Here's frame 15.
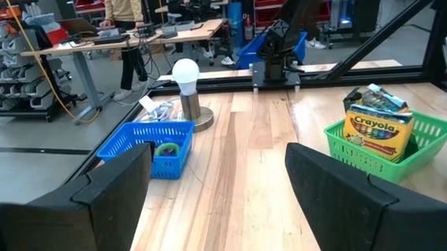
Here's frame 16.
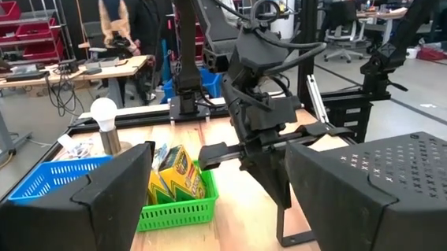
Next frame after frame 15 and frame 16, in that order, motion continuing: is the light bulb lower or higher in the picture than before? Lower
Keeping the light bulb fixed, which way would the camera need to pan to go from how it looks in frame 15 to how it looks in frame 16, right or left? Right
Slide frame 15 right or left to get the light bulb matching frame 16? Left
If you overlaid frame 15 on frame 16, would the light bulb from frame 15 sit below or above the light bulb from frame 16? Above
